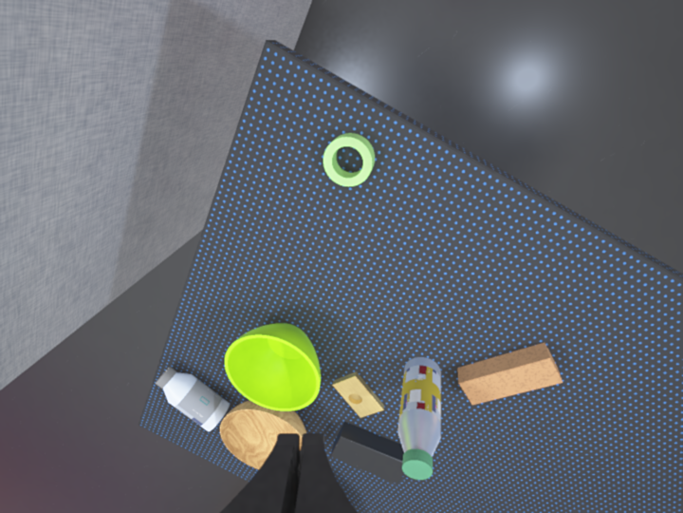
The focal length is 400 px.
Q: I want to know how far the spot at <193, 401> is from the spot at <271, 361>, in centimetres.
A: 14.3 centimeters
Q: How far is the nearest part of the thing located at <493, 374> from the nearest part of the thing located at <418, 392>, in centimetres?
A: 2.2 centimeters
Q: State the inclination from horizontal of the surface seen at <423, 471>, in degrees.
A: 0°
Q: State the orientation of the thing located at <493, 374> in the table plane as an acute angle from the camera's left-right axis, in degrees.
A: 33°
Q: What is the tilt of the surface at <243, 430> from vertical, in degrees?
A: 37°
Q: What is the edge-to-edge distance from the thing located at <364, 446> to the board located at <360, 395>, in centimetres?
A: 3.0 centimeters
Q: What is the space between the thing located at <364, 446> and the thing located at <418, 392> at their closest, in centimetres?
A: 12.5 centimeters
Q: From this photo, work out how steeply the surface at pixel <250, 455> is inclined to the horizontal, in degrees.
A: 72°
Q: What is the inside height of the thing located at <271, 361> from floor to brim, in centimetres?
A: 6.1 centimeters
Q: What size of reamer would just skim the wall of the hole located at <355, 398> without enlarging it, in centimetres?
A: 2.0 centimeters
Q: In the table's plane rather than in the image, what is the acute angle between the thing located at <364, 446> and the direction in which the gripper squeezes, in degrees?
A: 17°
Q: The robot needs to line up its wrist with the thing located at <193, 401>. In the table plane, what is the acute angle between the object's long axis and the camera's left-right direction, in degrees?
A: 42°
